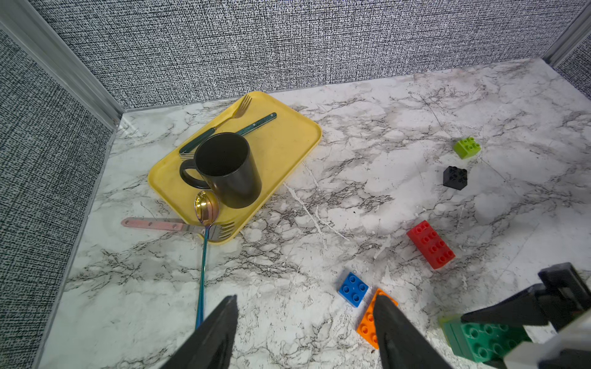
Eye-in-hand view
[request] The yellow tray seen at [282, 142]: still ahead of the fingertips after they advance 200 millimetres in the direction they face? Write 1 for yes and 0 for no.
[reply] 1
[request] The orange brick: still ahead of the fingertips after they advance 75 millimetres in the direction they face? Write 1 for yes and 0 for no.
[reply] 1
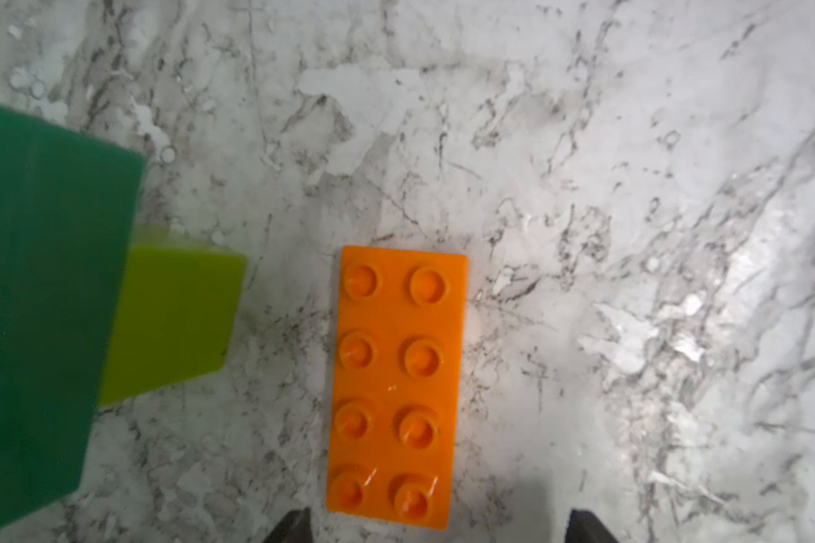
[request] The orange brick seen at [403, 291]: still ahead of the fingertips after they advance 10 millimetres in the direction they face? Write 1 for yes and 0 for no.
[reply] 1
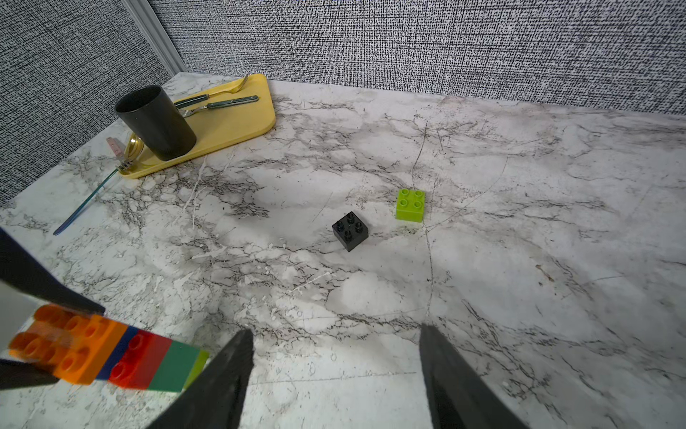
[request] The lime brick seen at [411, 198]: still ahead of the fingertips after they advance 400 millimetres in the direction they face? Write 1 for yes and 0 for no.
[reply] 0
